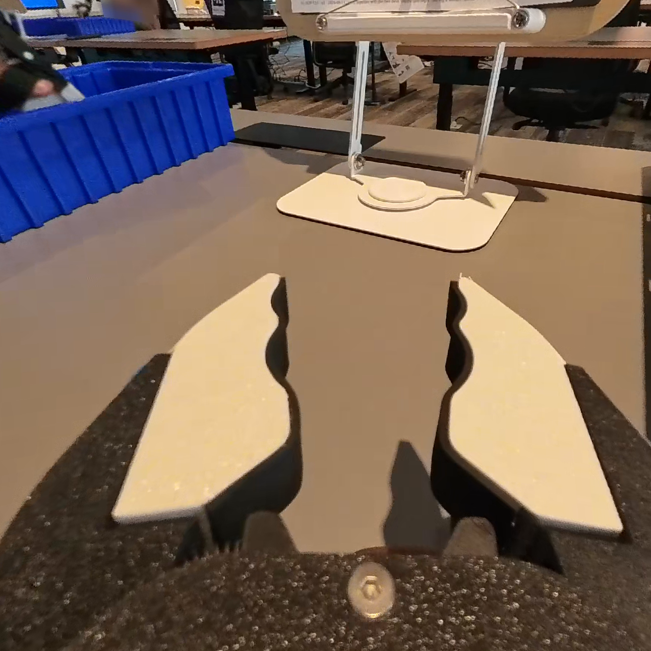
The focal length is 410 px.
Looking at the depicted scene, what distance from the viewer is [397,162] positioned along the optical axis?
0.516m

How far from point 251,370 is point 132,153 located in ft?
1.709

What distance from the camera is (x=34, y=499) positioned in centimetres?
6.9

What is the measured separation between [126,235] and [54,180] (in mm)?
111

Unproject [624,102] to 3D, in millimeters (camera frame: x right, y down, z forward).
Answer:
(2795, -2082, 3360)

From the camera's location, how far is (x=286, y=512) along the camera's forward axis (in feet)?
0.613

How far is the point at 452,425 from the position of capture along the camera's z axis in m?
0.076

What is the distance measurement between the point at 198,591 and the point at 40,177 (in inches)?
19.85

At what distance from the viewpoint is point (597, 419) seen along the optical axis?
0.075 meters

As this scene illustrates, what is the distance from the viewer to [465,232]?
0.350 metres

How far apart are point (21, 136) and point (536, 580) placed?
20.48 inches

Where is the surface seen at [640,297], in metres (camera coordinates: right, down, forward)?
(0.226, -0.021, 0.264)

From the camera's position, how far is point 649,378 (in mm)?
212

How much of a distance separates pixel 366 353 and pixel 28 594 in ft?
0.682

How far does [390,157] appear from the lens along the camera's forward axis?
0.532 metres

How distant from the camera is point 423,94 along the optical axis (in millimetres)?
4235

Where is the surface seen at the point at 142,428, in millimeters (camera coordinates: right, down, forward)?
(-32, 18, 79)
